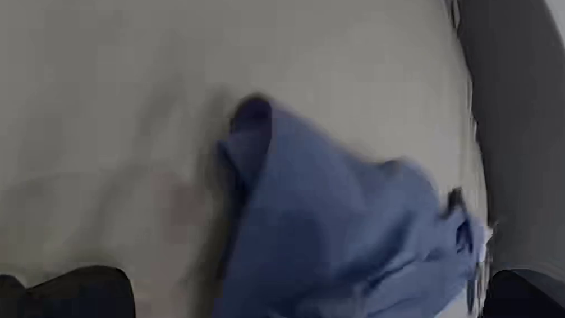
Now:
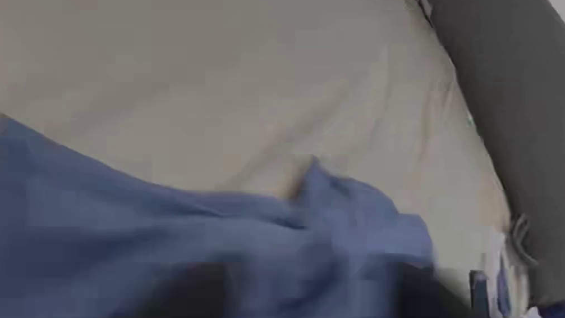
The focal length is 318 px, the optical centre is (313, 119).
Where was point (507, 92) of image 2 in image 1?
[509, 116]
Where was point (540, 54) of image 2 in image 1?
[545, 91]
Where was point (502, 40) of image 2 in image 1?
[516, 69]
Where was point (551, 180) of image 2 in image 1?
[528, 200]
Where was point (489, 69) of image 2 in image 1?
[498, 91]
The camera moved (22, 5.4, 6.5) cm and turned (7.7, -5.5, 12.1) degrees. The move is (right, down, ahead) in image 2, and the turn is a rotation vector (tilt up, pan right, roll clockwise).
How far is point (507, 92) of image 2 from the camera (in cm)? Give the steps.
In image 1: (509, 116)
Lens distortion: too large to triangulate
Depth ≈ 106.3 cm
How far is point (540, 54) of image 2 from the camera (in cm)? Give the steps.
In image 1: (545, 91)
Lens distortion: too large to triangulate
Depth ≈ 100.3 cm
